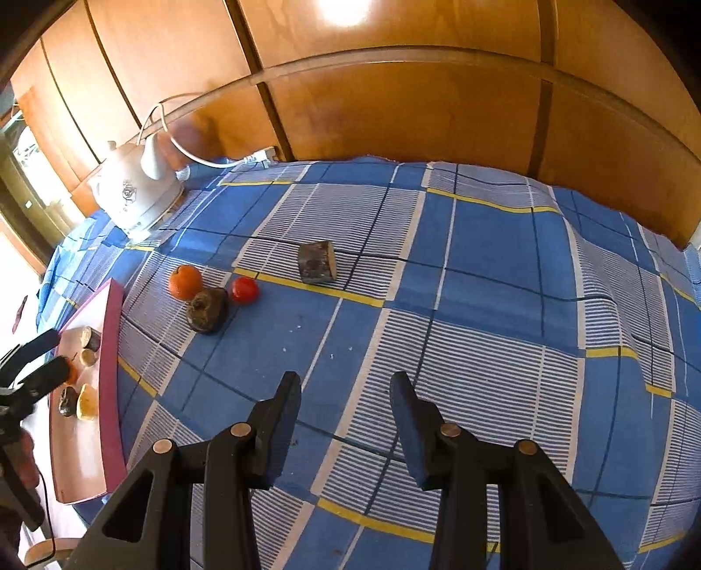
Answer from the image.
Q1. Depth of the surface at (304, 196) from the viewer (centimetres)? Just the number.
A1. 31.9

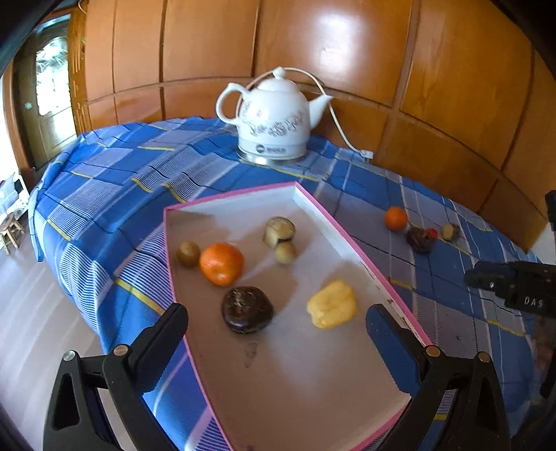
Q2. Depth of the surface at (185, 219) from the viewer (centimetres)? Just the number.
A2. 25.6

